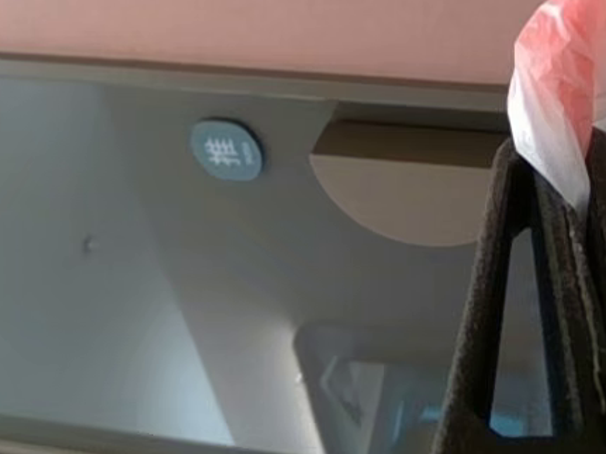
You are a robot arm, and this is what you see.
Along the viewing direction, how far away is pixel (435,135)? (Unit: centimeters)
65.3 centimeters
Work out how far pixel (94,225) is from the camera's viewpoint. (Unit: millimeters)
872 millimeters
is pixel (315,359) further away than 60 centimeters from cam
yep
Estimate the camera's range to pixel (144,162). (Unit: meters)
0.792 meters
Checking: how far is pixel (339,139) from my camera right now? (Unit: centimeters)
67.7 centimeters
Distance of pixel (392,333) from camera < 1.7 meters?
yep
